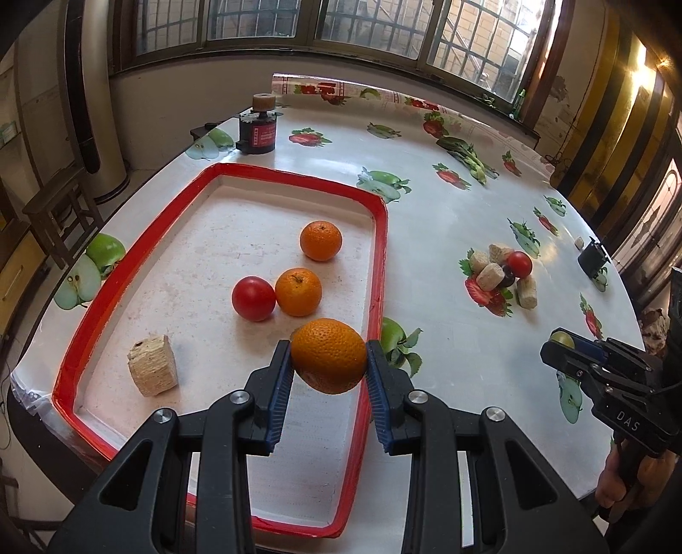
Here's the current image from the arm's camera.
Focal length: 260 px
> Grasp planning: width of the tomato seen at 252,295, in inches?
Something like 1.2 in.
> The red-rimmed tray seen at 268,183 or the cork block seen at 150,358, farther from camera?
That would be the red-rimmed tray.
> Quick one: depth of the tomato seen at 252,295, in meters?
Estimated at 0.172 m.
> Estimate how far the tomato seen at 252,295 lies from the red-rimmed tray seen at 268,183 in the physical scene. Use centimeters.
Close to 16.5 cm.
